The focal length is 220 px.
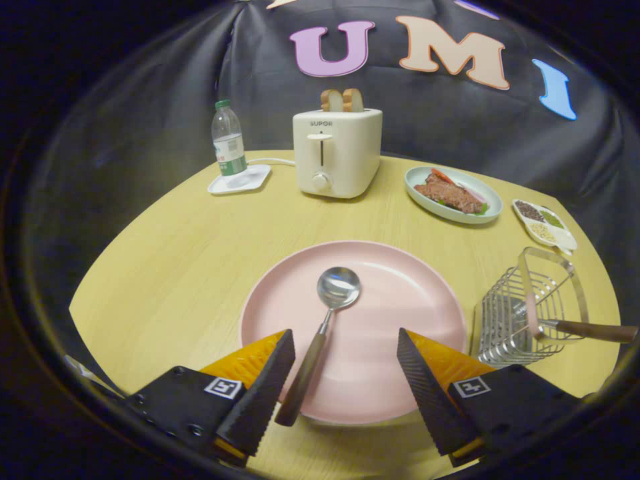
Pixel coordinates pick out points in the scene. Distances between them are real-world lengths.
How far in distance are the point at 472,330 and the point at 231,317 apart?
0.268 m

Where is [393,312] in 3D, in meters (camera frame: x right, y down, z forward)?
(0.072, 0.084, 0.199)

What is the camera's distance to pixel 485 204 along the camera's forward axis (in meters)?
0.296

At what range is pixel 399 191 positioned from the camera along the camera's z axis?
0.399 metres

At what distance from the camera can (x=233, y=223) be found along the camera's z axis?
1.177 feet

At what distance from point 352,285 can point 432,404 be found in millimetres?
171

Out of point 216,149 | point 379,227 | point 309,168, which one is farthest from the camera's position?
point 216,149

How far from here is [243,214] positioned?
1.230 ft

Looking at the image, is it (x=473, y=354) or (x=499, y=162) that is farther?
(x=499, y=162)

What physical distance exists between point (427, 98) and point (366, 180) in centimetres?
43.0

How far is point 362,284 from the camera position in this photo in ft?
0.757

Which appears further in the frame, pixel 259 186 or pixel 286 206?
pixel 259 186

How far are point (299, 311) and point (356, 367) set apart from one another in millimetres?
86

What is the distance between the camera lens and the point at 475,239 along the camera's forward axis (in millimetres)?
279

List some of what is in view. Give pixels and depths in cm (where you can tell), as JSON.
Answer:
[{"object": "spoon", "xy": [325, 319], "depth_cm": 19.0}, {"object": "holder", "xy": [515, 313]}, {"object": "plate", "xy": [415, 313], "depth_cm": 19.3}, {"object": "table", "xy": [187, 266], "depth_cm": 29.1}]

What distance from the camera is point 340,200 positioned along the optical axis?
0.382m

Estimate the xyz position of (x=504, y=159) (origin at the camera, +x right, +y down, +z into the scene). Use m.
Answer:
(0.568, -0.310, 0.461)

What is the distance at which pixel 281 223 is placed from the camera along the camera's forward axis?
34.3cm
